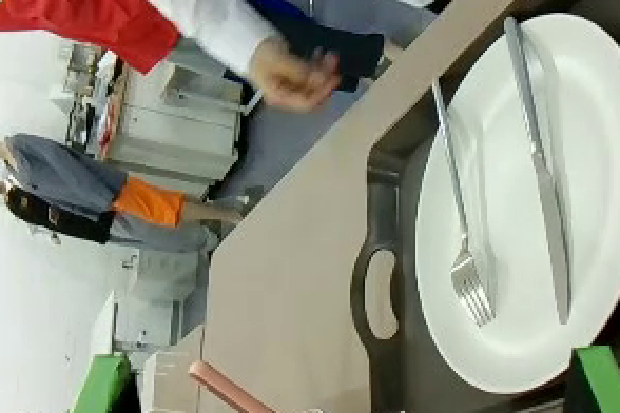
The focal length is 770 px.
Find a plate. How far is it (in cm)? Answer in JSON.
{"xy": [587, 91], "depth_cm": 47.1}
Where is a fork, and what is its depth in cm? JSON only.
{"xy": [465, 281], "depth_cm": 54.8}
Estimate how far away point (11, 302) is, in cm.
485.1
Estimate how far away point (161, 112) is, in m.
4.69
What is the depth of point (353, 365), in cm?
74.3
